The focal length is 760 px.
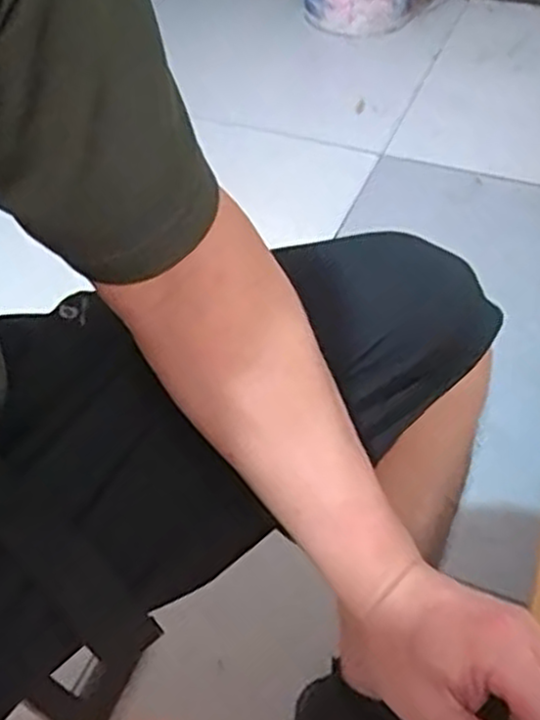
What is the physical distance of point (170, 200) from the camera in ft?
1.166

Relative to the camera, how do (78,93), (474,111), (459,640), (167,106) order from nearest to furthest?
(78,93) → (167,106) → (459,640) → (474,111)

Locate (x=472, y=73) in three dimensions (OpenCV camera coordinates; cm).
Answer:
(43.7, -61.9, 162.6)

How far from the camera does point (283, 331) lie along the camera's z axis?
1.352ft

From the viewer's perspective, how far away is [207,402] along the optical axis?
401mm

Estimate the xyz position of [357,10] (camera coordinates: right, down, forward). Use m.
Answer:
(0.197, -0.785, 1.672)

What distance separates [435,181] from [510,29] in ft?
1.701

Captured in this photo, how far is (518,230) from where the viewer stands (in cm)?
132.9

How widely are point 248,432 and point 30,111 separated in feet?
0.621

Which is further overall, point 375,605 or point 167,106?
point 375,605

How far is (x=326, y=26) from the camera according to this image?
1.838m

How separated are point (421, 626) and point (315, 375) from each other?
0.447ft

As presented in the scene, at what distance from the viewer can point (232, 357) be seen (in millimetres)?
397

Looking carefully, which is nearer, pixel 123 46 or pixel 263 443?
pixel 123 46

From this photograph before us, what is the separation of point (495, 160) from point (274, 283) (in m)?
1.194

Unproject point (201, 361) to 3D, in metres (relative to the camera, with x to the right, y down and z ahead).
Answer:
(-0.036, 0.001, 0.395)

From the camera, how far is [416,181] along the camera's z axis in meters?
1.439

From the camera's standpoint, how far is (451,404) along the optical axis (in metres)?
0.540

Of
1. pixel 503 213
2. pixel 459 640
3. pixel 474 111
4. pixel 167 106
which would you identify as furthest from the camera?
pixel 474 111

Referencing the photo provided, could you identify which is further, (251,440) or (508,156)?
(508,156)

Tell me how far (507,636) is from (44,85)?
0.320 m

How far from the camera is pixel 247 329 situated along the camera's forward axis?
1.319 ft

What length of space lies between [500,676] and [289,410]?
158 millimetres
